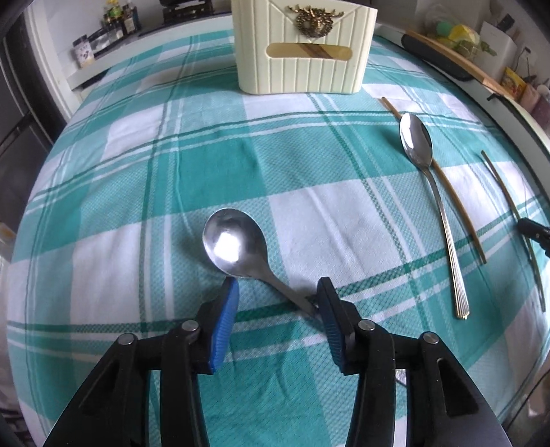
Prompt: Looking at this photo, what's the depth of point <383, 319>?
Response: Estimated at 11.5 centimeters.

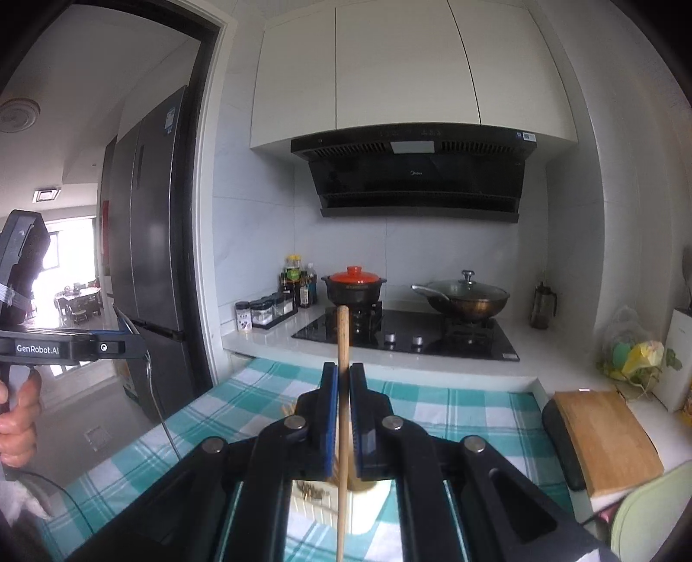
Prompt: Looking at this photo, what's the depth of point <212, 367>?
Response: Estimated at 87.6 centimeters.

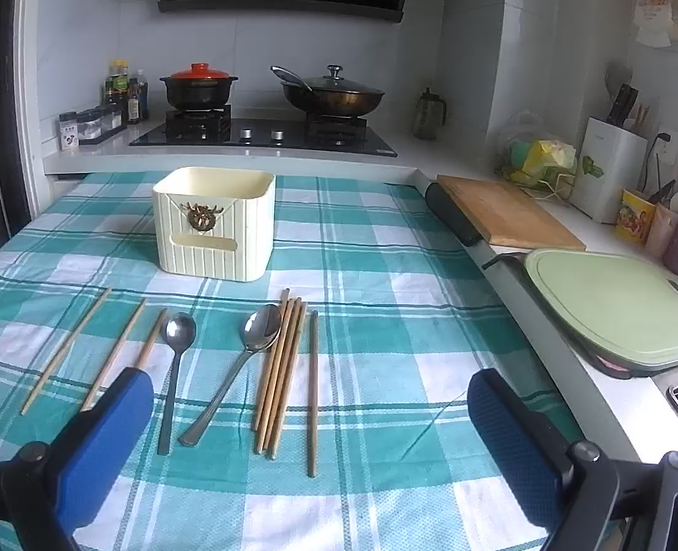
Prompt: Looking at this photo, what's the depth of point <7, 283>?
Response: Estimated at 42.6 centimeters.

